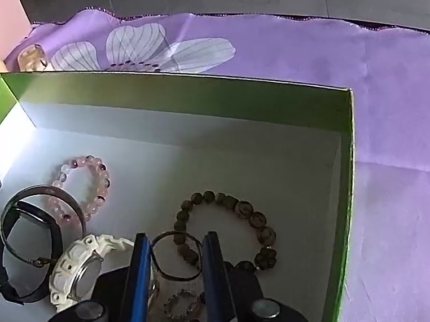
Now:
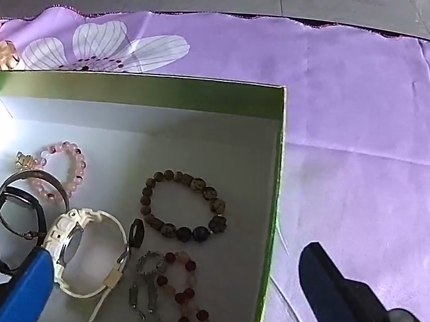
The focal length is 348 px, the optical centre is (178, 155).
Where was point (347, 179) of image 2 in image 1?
[417, 202]
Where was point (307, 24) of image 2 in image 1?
[364, 26]
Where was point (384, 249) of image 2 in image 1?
out of view
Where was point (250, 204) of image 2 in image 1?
[305, 234]
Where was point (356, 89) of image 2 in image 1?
[422, 97]
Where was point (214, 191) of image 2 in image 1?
[262, 217]
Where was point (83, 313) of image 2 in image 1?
out of view
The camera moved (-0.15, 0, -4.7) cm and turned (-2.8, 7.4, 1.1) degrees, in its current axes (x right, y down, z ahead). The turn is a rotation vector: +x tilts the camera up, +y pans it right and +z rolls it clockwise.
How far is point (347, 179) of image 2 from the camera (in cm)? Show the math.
Same point in image 1: (417, 202)
Lens distortion: too large to triangulate
Estimated depth ≈ 26.8 cm
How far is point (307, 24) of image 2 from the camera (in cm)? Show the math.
Same point in image 1: (364, 26)
Lens distortion: too large to triangulate
Estimated depth ≈ 39.3 cm
